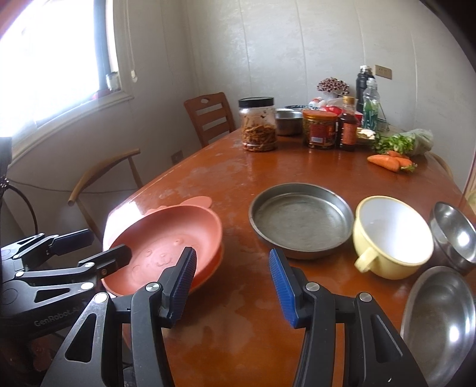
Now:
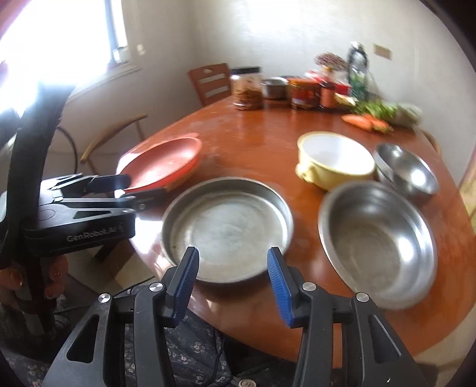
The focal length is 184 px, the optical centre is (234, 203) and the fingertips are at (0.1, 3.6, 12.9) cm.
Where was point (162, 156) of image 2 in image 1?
[165, 228]
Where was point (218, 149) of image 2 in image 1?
[237, 217]
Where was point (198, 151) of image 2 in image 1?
[220, 236]
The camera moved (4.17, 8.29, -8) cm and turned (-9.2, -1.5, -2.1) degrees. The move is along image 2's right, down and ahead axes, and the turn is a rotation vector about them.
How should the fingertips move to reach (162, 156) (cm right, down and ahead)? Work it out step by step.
In image 1: (165, 228)
Lens distortion: too large to triangulate
Estimated depth: about 32.0 cm
Right of the camera: about -13.5 cm
Down from the camera: about -8.8 cm
Offset = (right, down, depth) - fingertips = (-13.5, -8.8, 32.0) - (0.1, 3.6, 12.9) = (-13.6, -12.4, 19.1) cm
Would closing now pinch that exact spot? no
